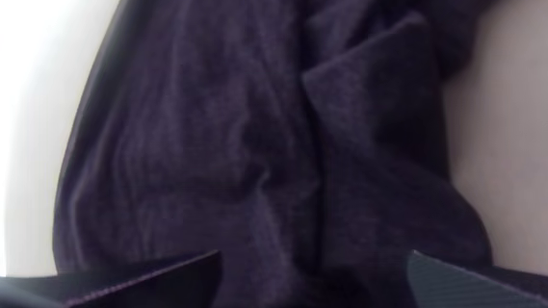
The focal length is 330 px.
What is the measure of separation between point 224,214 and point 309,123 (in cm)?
6.8

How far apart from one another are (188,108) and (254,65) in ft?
0.155

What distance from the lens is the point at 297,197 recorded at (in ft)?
0.512

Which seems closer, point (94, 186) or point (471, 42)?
point (471, 42)

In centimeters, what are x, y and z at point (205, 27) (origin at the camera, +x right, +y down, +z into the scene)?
(-4.5, -8.1, 19.8)

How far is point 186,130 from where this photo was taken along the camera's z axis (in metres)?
0.188

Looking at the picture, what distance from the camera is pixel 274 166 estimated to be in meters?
0.163

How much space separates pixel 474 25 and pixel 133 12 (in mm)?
242

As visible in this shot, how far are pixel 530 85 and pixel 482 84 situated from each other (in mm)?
31

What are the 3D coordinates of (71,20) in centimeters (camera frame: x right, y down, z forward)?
(-22.6, -14.8, 29.6)

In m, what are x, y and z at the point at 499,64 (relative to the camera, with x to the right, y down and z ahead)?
(0.123, -0.053, 0.149)

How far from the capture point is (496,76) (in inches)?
5.87

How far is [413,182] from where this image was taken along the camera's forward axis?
0.136 m

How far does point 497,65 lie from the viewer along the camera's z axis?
0.149 meters

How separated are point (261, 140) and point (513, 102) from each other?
0.454 feet

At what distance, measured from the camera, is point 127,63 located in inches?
8.76

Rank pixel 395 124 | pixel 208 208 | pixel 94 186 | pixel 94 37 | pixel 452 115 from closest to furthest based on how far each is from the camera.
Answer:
pixel 395 124
pixel 452 115
pixel 208 208
pixel 94 186
pixel 94 37

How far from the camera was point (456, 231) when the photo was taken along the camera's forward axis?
0.428 ft

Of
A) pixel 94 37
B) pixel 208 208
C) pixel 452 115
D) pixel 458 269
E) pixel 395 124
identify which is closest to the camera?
pixel 458 269

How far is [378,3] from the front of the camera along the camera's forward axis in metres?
0.159

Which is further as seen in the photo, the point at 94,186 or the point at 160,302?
the point at 94,186

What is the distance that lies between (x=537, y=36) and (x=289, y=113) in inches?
6.10

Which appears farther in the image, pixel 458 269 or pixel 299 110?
pixel 299 110
